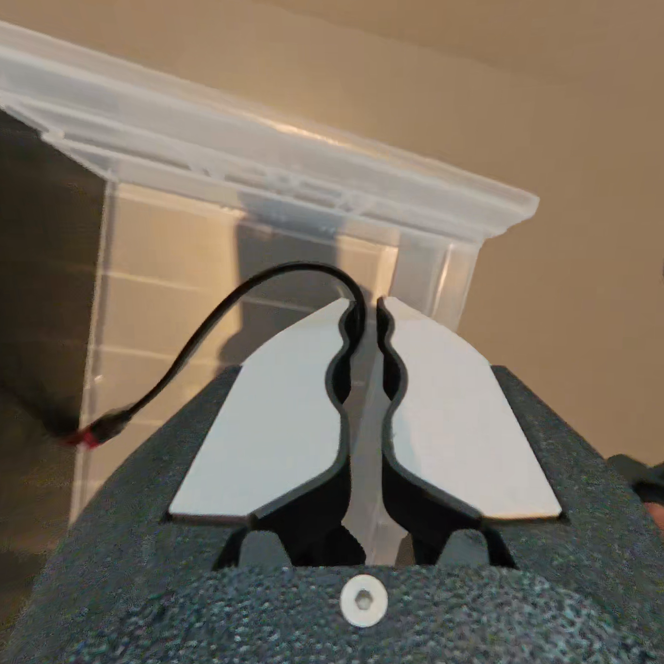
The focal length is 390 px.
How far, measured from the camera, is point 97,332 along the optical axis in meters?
0.189

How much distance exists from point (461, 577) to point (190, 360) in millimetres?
171

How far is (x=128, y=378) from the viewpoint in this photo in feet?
0.638

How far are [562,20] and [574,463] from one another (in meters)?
0.232

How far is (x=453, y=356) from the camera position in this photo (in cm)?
9.5

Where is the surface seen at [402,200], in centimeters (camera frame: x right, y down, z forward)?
(2.2, -3.9, 11.3)

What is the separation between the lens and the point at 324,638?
0.045 meters

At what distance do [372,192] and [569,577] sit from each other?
0.325 feet

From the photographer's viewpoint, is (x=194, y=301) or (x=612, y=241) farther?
(x=612, y=241)

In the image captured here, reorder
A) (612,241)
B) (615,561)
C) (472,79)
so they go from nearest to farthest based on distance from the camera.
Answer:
(615,561)
(472,79)
(612,241)

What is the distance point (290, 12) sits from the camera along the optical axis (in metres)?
0.176

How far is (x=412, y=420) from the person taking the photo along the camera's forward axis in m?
0.078

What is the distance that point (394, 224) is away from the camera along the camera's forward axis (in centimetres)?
14.5

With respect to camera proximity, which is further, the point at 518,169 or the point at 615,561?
the point at 518,169

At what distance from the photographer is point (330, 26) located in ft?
0.585

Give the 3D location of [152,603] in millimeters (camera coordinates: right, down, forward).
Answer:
(-22, 34, 51)

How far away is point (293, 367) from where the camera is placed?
95mm

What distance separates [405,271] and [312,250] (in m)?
0.047

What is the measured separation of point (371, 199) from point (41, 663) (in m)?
0.118

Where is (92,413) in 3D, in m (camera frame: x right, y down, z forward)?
(-0.111, 0.038, 0.196)

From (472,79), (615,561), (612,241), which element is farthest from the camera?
(612,241)

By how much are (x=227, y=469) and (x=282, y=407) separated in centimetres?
1.7
